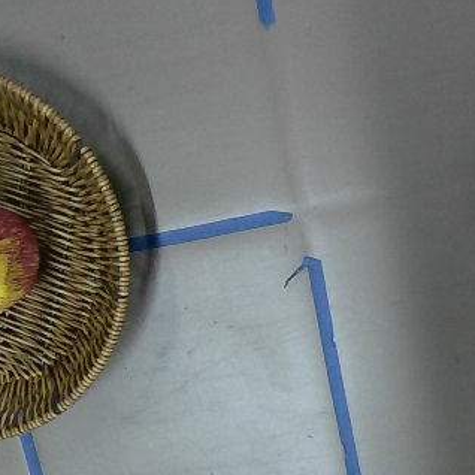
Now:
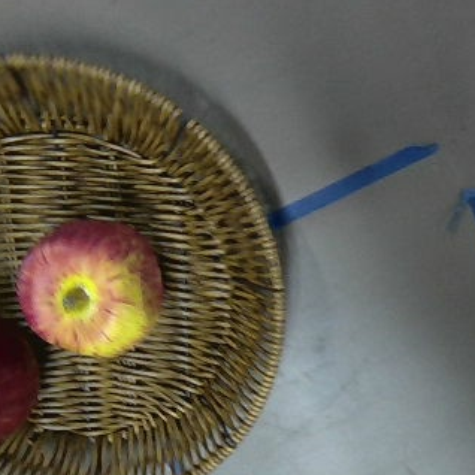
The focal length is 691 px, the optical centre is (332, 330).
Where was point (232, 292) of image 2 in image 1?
[96, 289]
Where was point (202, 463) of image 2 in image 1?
[29, 421]
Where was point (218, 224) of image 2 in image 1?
[98, 233]
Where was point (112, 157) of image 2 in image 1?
[28, 159]
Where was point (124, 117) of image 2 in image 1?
[40, 131]
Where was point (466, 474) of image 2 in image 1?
out of view
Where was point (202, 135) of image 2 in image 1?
[91, 160]
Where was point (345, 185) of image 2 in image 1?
[209, 229]
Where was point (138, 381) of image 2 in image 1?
[4, 342]
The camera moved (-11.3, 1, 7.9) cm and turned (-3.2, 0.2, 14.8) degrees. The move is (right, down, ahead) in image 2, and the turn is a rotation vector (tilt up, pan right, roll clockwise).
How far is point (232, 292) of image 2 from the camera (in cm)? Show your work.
Same point in image 1: (96, 289)
Lens distortion: small
With the camera's turn undone = (96, 289) rotated by (3.2, -0.2, -14.8) degrees = (85, 313)
Shift in x = 85 - 232 = -147 px
Pixels from centre = 85 - 332 = -247 px
Depth = (focal length * move right - pixels from centre * move ahead) / shift = (691 * (-11.3) - (-247) * 7.9) / (-147) = (-7808.3 - (-1951.3)) / (-147) = -5857 / (-147) = 39.8 cm
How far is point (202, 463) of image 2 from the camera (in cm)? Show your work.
Same point in image 1: (29, 421)
Lens distortion: small
With the camera's turn undone = (29, 421) rotated by (3.2, -0.2, -14.8) degrees = (57, 456)
Shift in x = 57 - 202 = -145 px
Pixels from centre = 57 - 332 = -275 px
Depth = (focal length * move right - pixels from centre * move ahead) / shift = (691 * (-11.3) - (-275) * 7.9) / (-145) = (-7808.3 - (-2172.5)) / (-145) = -5635.8 / (-145) = 38.9 cm
